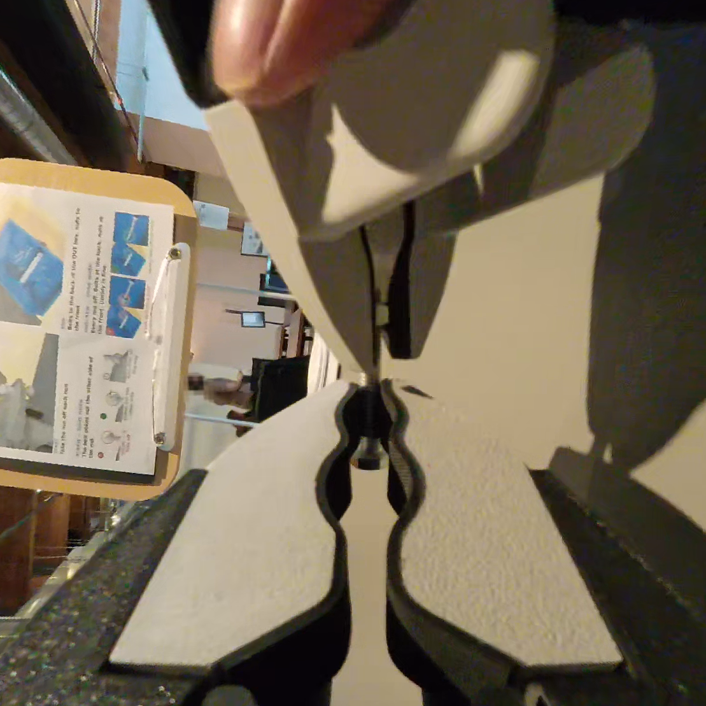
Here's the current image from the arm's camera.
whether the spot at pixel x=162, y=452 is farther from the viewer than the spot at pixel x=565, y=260 yes
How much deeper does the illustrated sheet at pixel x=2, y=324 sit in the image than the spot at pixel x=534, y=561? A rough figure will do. 48 cm
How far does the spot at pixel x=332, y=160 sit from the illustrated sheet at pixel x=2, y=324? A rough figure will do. 59 cm
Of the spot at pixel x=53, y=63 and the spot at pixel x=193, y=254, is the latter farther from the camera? no
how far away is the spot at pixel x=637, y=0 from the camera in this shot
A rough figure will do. 8 cm
